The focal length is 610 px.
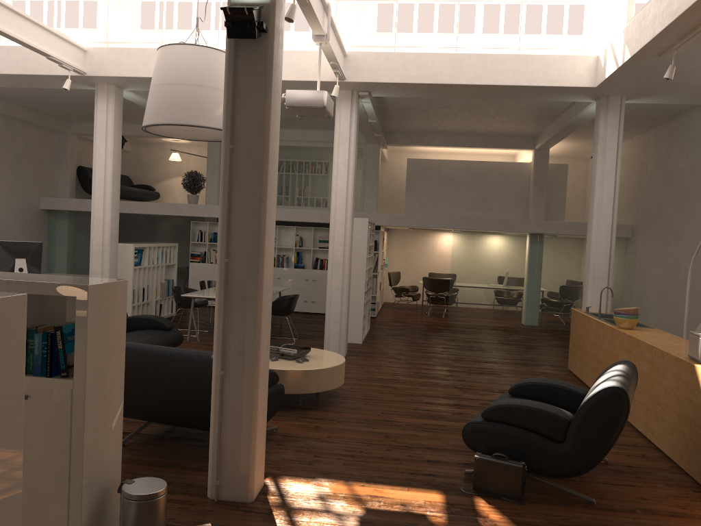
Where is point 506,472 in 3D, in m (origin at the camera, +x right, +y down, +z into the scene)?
(1.42, 1.91, 5.53)

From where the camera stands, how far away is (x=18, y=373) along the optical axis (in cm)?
333

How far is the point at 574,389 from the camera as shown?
659 cm

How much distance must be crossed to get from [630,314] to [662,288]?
6.03m

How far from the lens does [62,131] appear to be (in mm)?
18273

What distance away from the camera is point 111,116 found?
38.8ft

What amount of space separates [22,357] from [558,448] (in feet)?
14.6

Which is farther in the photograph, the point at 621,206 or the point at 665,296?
the point at 621,206

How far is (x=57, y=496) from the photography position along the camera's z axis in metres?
4.07

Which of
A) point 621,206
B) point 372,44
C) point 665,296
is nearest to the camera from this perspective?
point 372,44

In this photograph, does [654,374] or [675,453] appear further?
[654,374]

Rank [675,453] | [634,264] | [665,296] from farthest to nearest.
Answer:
[634,264], [665,296], [675,453]

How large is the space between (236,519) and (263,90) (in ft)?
11.5

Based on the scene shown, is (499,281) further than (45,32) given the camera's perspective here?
Yes

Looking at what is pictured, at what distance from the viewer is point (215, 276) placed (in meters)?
17.8

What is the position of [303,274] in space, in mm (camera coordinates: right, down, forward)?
(-1351, 345, 17492)

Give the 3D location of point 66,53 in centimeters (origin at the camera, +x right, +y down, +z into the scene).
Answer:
(-491, -361, 1047)

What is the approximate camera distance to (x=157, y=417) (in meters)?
6.24

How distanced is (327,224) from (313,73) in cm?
749

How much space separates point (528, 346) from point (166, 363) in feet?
32.4

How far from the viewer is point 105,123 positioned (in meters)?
11.8

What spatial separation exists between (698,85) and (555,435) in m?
7.07

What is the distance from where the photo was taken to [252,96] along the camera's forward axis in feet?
16.5
